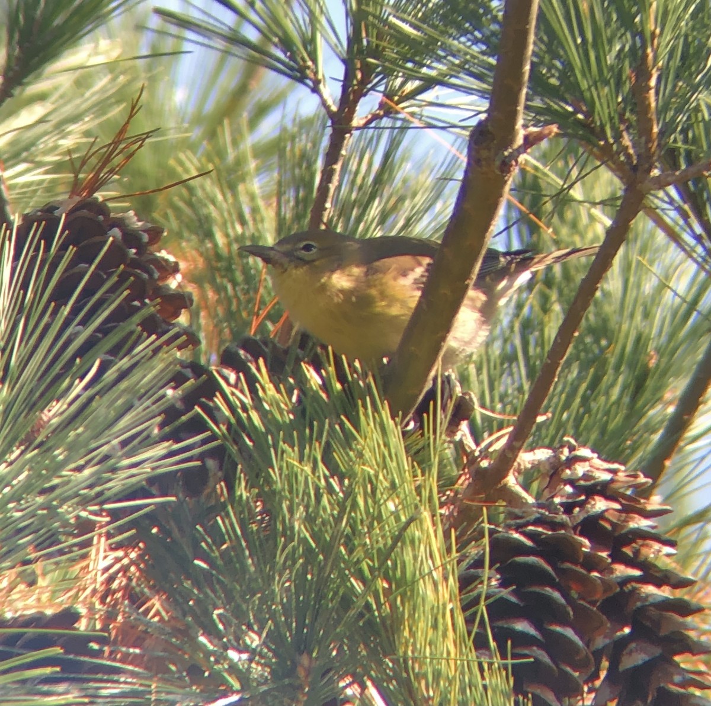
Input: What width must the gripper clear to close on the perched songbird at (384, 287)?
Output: 5.1 centimeters.
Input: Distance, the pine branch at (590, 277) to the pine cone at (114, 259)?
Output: 16.1 centimeters.
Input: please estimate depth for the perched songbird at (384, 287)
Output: 59.5 centimeters.
